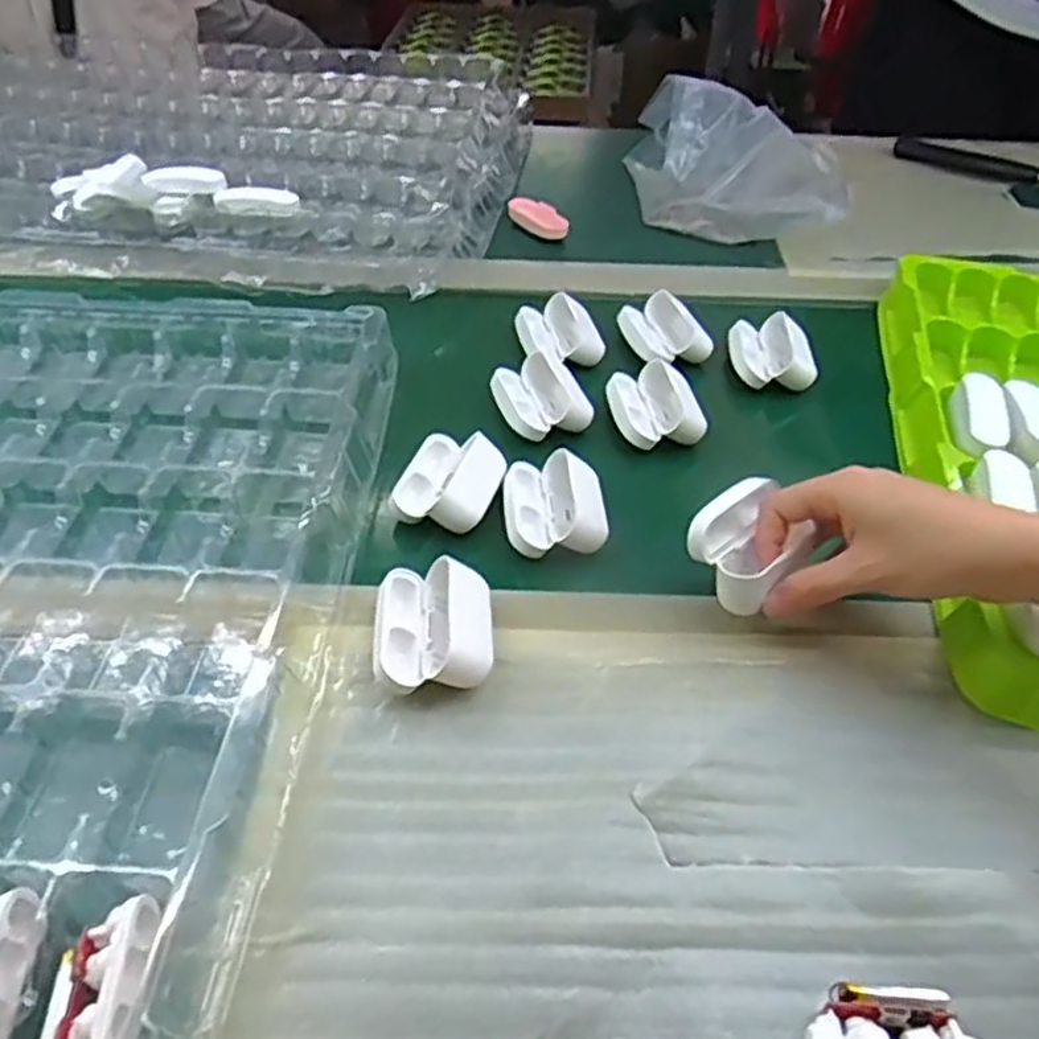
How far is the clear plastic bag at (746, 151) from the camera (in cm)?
70.7
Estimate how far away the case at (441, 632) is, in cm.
39.7
